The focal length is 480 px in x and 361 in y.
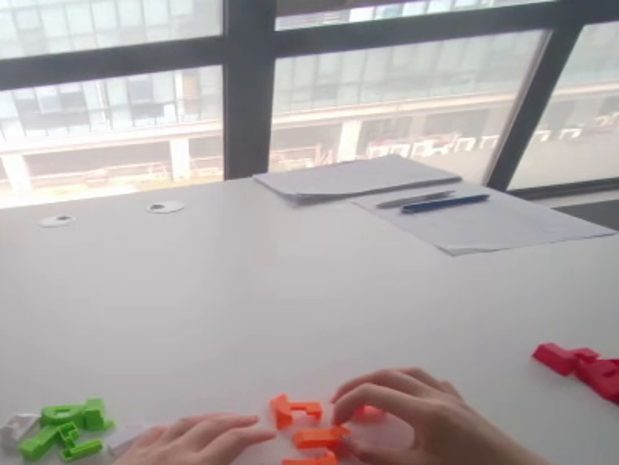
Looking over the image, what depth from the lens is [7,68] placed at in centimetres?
119.0

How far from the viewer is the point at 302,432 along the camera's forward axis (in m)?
0.333

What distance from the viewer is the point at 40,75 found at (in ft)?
4.059

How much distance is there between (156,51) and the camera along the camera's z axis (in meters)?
1.318

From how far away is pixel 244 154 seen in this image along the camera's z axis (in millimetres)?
1459

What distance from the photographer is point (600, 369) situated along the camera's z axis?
448 millimetres

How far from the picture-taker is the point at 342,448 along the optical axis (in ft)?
1.042

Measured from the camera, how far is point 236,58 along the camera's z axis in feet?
4.476
